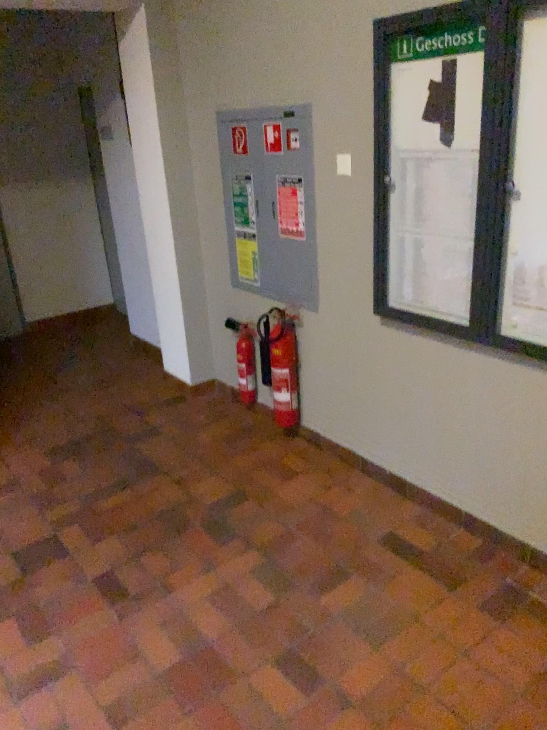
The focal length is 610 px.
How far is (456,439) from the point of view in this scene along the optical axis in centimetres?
253

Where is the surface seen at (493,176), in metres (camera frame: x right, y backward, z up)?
(0.74, -2.05, 0.61)

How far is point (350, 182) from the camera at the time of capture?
261 centimetres

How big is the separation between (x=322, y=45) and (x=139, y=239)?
7.52 ft

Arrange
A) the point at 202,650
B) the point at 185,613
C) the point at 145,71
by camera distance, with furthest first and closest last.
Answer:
the point at 145,71, the point at 185,613, the point at 202,650

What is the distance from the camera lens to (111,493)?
3.06 m

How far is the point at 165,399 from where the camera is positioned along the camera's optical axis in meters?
4.06

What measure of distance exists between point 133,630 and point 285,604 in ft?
1.84

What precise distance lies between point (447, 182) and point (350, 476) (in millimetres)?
1506

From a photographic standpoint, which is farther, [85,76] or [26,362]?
[26,362]

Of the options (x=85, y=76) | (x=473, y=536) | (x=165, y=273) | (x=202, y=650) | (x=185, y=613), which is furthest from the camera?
(x=85, y=76)

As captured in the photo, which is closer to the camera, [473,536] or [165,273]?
[473,536]

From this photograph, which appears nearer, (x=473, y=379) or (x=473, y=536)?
(x=473, y=379)

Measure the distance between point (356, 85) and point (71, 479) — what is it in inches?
92.5

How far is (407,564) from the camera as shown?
2441 mm

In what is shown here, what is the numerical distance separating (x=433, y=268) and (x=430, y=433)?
73cm

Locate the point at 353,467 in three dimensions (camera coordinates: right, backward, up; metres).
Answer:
(0.41, -3.11, -0.56)

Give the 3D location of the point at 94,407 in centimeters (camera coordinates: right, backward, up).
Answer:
(-118, -403, -34)

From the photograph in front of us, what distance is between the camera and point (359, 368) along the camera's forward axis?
2.91 meters

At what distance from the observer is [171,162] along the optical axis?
365cm

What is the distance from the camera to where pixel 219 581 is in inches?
95.5

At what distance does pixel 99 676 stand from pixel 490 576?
1467 millimetres

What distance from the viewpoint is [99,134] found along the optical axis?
4633mm
